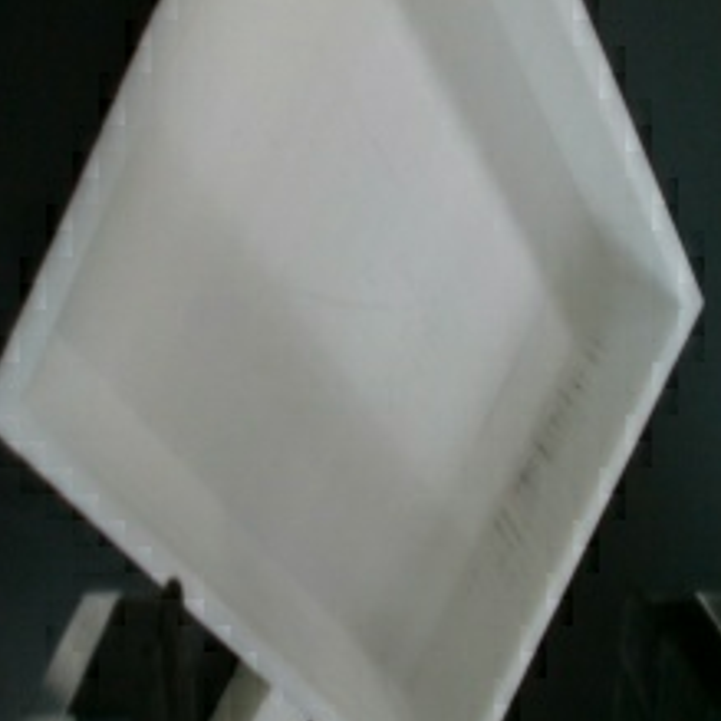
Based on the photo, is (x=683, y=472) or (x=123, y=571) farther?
(x=683, y=472)

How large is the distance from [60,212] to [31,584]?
3.38 inches

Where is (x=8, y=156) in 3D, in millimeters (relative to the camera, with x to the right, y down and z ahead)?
(-122, -40, 182)

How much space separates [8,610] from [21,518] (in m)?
0.024

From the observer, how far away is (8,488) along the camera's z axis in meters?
0.201

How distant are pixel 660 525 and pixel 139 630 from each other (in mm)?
322

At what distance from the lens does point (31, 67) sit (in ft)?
0.589

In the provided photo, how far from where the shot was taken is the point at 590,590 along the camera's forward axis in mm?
305

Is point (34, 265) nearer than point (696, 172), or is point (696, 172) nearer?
point (34, 265)

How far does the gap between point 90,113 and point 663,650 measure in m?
0.194

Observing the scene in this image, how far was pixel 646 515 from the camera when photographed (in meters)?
0.309

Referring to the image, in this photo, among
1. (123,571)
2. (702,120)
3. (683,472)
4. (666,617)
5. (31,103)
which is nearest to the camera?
(666,617)

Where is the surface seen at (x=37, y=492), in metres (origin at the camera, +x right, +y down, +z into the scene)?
(-0.125, 0.029, 0.204)

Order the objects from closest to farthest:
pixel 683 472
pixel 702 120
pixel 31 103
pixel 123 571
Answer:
1. pixel 31 103
2. pixel 123 571
3. pixel 702 120
4. pixel 683 472

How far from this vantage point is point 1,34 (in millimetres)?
175

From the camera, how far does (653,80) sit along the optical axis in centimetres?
25.3

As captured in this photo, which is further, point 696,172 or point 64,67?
point 696,172

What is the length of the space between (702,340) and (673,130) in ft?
0.258

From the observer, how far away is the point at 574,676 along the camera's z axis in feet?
1.033

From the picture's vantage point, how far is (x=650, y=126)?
0.257 m

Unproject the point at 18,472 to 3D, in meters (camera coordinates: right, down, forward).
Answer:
(-0.131, 0.024, 0.201)

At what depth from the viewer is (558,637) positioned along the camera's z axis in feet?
0.996
